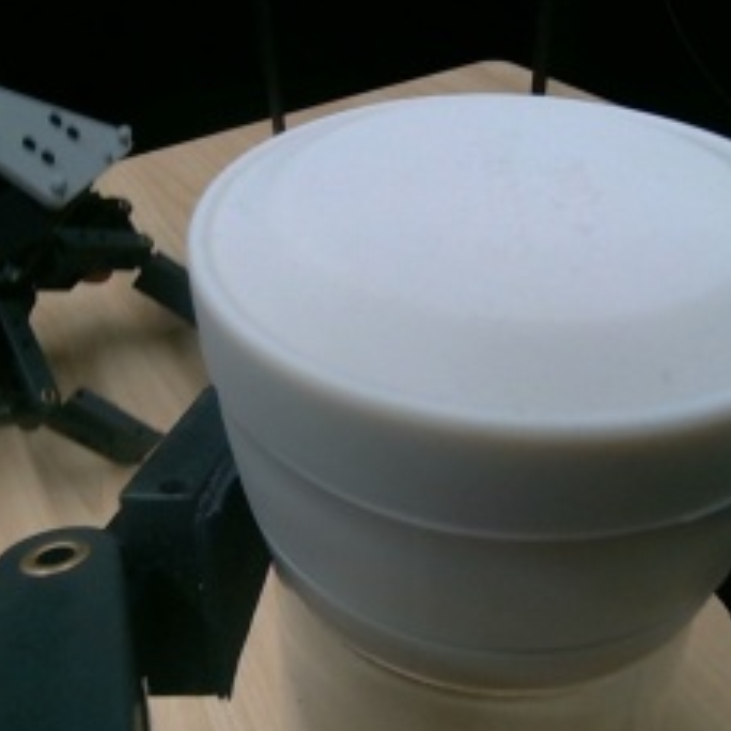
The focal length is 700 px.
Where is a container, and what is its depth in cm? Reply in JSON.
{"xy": [527, 347], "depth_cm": 5.4}
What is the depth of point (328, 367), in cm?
5.2
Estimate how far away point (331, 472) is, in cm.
5.6
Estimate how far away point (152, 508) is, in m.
0.070
